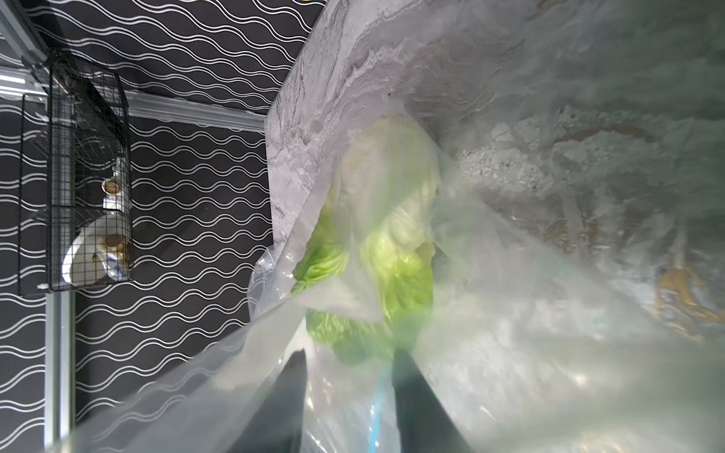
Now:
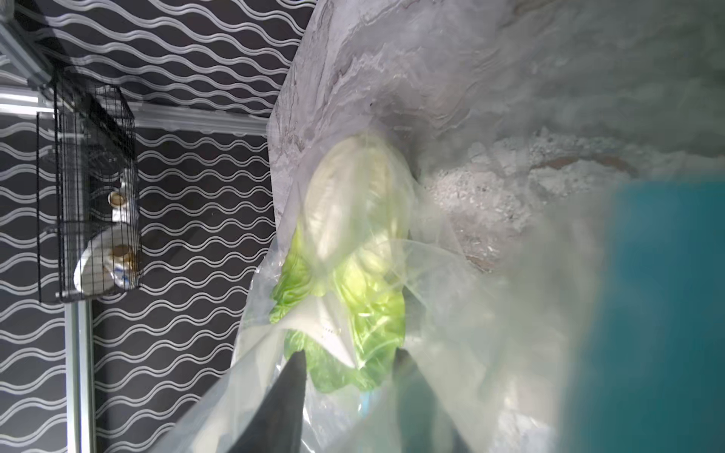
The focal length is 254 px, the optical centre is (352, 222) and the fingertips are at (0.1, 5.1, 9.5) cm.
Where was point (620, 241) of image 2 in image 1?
[638, 198]
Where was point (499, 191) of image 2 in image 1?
[523, 165]
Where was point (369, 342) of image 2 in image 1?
[398, 313]
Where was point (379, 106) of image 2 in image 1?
[398, 95]
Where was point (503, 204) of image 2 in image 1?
[527, 176]
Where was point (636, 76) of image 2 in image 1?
[651, 58]
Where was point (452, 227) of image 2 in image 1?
[476, 201]
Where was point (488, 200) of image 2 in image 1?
[511, 174]
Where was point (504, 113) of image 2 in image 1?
[528, 95]
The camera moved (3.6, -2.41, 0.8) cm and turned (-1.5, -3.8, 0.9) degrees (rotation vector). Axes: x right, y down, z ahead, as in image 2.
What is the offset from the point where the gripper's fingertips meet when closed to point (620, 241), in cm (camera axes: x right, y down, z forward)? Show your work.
Same point in image 1: (638, 198)
Lens distortion: small
With the camera's turn undone = (638, 198) rotated by (1.5, 3.8, -0.9) degrees = (680, 184)
Disparity in x = 680 - 620 = 60 px
Pixels from centre = 680 - 352 = 328 px
Depth = (focal length * move right - pixels from centre * move ahead) / disparity = (254 * 3.6 - 328 * 0.8) / 60 = (914.4 - 262.4) / 60 = 652 / 60 = 10.9 cm
Right of the camera = (x - centre x) * depth / focal length = (620 - 352) * 10.9 / 254 = 11.5 cm
Down from the camera = (y - centre y) * depth / focal length = (241 - 222) * 10.9 / 254 = 0.8 cm
Offset = (right, down, depth) - fingertips = (11.5, 0.8, 10.9) - (0.1, 5.1, 9.5) = (11.4, -4.3, 1.4) cm
Between the fingers? no
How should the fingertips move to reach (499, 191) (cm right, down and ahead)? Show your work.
Same point in image 1: (523, 165)
Lens distortion: small
With the camera's turn undone = (523, 165) rotated by (1.5, 3.8, -0.9) degrees = (549, 152)
Disparity in x = 549 - 499 = 50 px
Pixels from centre = 549 - 352 = 197 px
Depth = (focal length * move right - pixels from centre * move ahead) / disparity = (254 * 3.6 - 197 * 0.8) / 50 = (914.4 - 157.6) / 50 = 756.8 / 50 = 15.1 cm
Right of the camera ≈ 8.8 cm
Down from the camera ≈ -1.7 cm
Offset = (right, down, depth) - fingertips = (8.8, -1.7, 15.1) - (0.1, 5.1, 9.5) = (8.7, -6.8, 5.6) cm
Between the fingers? no
